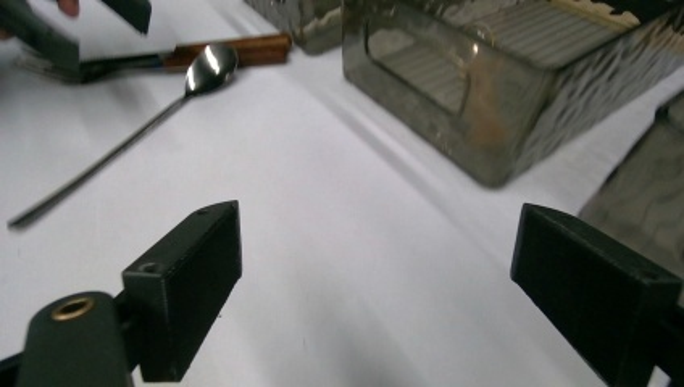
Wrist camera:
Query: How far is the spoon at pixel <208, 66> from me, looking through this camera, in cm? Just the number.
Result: 26.2
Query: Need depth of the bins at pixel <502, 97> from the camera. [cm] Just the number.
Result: 16.1
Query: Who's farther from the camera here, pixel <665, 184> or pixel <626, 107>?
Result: pixel <626, 107>
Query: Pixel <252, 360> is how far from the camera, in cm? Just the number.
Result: 14.5
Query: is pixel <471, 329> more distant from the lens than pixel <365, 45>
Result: nope
